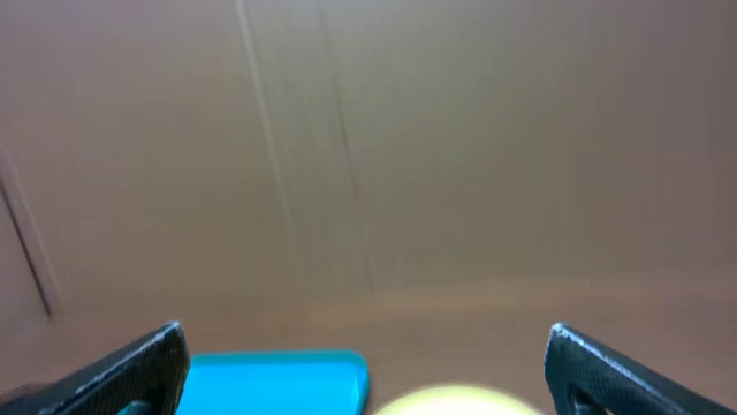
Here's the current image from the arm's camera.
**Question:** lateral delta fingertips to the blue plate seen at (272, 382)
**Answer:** 12.1 cm to the left.

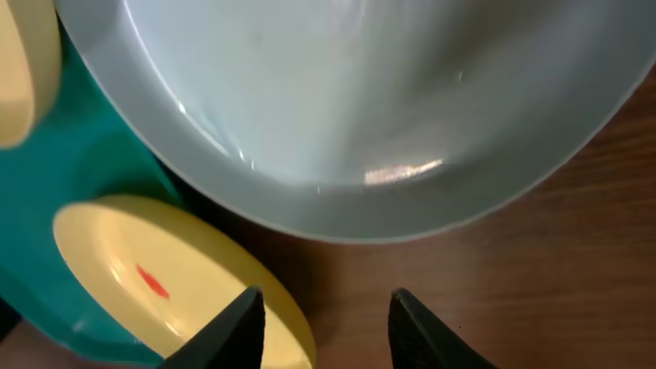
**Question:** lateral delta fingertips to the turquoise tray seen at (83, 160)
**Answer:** 14.2 cm to the left.

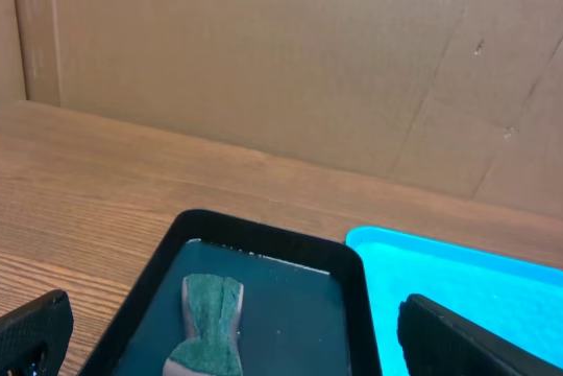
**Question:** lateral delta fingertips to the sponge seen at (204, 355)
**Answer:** 2.1 cm to the left.

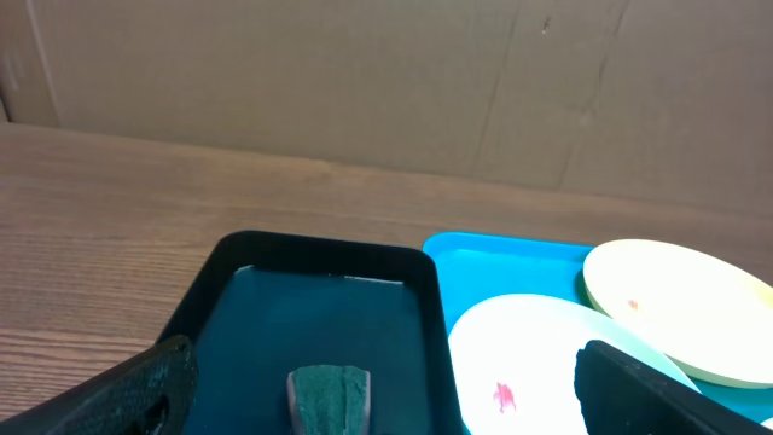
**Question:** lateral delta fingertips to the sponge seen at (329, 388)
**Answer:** 3.5 cm to the left.

